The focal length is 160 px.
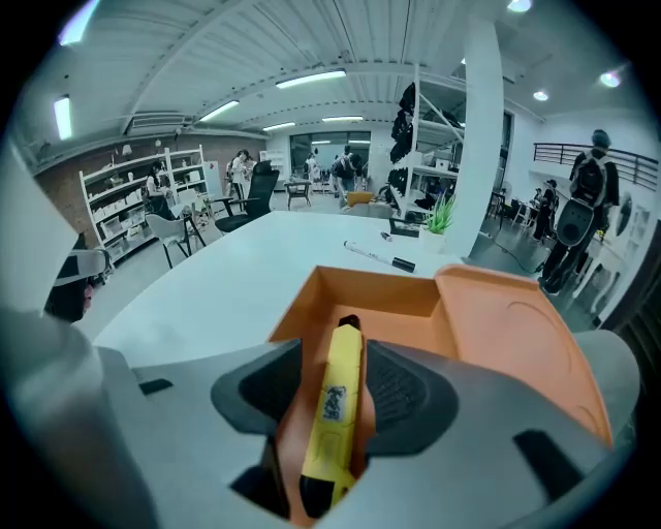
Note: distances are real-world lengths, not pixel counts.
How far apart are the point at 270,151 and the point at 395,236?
672.2 centimetres

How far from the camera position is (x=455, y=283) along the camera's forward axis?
120 mm

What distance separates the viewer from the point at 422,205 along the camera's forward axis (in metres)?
1.49

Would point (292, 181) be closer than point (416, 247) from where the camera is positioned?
No

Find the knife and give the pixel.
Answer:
[336, 413]

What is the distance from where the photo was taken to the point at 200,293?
208 mm

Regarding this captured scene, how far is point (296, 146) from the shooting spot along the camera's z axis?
4788 mm

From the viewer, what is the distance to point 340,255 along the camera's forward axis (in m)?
0.30

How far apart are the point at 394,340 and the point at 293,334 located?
10.3cm

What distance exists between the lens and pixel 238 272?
260 millimetres

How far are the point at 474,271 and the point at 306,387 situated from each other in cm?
18.7

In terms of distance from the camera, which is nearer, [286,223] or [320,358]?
[320,358]

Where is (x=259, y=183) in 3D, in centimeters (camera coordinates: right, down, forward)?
(-91.7, -100.7, 171.7)

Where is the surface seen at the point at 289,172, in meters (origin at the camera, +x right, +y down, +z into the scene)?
(-1.642, -3.476, 5.288)

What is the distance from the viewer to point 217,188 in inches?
146.68

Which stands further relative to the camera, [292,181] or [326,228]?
[292,181]

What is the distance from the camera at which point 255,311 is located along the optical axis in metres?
0.19

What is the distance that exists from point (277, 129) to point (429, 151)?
209.62 inches
